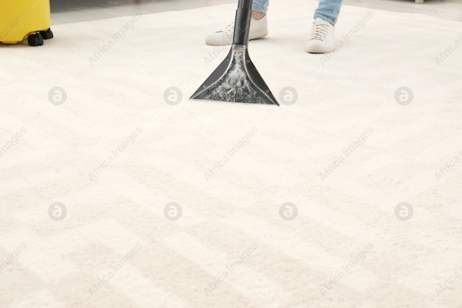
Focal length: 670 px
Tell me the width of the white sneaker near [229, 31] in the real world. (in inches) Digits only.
3.7
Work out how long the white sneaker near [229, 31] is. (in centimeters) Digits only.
25.4
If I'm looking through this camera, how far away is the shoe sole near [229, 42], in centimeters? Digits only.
262.9
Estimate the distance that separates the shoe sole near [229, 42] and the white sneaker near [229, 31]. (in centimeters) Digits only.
4.5
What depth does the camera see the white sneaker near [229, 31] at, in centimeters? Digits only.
263.4
